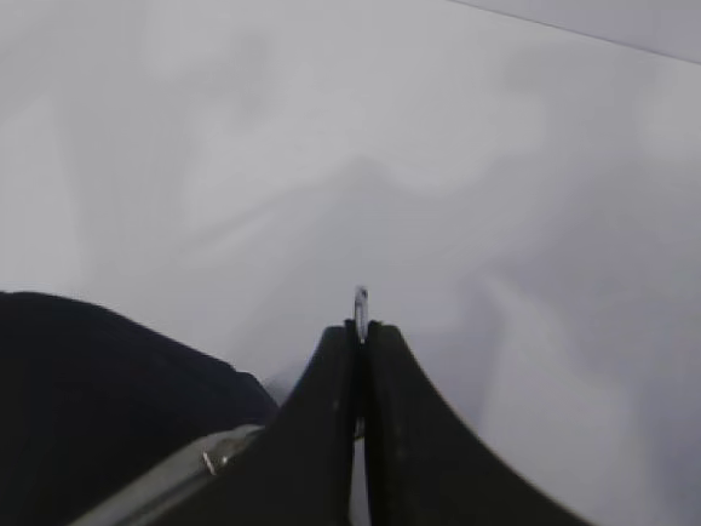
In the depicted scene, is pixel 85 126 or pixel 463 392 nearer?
pixel 463 392

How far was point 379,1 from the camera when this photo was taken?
0.448 meters

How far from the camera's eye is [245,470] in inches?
2.85

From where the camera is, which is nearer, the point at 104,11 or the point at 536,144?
the point at 536,144

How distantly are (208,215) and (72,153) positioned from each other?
0.130m

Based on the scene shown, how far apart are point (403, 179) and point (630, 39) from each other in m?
0.176

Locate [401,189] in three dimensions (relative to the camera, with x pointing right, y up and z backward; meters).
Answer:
(0.032, 0.046, -0.366)

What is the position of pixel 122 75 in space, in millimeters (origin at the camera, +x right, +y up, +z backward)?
(-179, 147, -470)

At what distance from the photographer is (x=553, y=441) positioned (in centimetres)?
28.2

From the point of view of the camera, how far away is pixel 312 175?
15.15 inches

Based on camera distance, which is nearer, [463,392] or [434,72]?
[463,392]

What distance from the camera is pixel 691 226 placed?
31.6 centimetres

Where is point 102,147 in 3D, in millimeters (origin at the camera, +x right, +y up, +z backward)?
(-179, 84, -433)

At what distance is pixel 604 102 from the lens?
36.4 cm

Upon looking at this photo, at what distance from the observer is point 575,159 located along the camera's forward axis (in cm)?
35.0

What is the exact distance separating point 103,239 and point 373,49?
0.748 ft

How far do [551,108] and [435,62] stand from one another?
0.088 m

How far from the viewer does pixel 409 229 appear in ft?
1.152

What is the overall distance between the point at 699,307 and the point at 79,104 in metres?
0.441

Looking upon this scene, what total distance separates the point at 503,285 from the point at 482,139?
10.2 centimetres

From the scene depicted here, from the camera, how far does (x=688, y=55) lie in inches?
14.39
